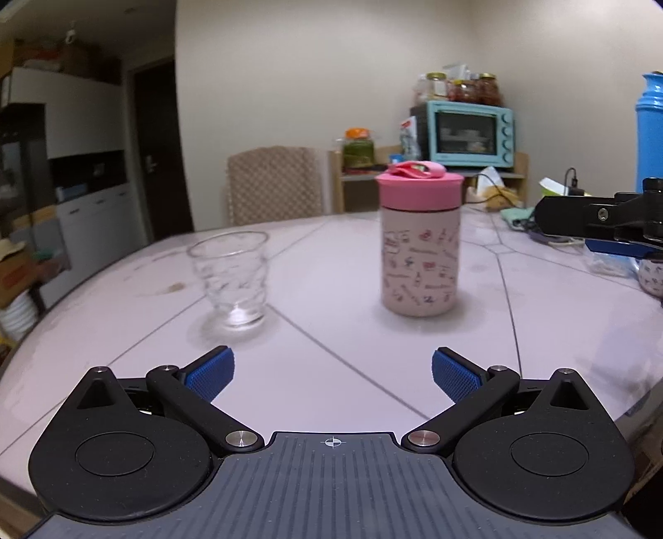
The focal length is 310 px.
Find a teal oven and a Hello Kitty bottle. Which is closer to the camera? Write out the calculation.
Teal oven: at (454, 133), depth ≈ 120.4 cm
Hello Kitty bottle: at (419, 195), depth ≈ 26.1 cm
Compare the depths: 26.1 < 120.4
Answer: Hello Kitty bottle
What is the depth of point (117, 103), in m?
2.193
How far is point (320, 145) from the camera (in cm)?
140.3
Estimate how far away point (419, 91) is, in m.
1.214
